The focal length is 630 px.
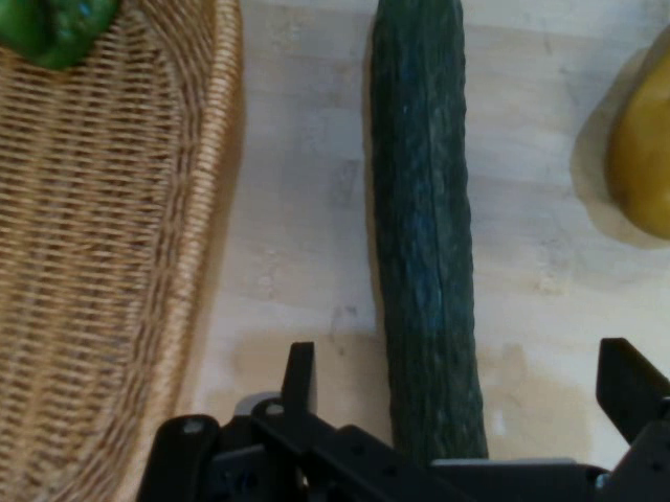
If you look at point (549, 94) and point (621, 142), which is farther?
point (549, 94)

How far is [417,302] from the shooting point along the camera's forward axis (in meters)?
0.25

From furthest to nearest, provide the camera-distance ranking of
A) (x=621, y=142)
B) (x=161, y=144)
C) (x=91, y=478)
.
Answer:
(x=161, y=144), (x=91, y=478), (x=621, y=142)

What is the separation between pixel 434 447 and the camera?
0.24 m

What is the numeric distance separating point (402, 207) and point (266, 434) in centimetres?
14.7

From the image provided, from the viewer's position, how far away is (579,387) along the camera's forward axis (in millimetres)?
267

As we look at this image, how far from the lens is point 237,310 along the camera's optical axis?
0.947 ft

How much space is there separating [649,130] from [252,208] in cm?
16.8

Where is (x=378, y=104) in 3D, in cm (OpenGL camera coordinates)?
(1.8, 6.2, -26.8)

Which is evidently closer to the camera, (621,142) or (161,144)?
(621,142)

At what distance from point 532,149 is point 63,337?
0.23 metres

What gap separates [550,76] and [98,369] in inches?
9.52

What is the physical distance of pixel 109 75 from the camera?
30.9cm

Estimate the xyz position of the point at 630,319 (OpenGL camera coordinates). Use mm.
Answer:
(124, -29, -269)

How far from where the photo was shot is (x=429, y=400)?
0.24 metres

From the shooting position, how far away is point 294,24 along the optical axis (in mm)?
315

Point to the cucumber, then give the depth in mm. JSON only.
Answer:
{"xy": [423, 229], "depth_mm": 249}

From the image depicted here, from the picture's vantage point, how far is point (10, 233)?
29.9cm
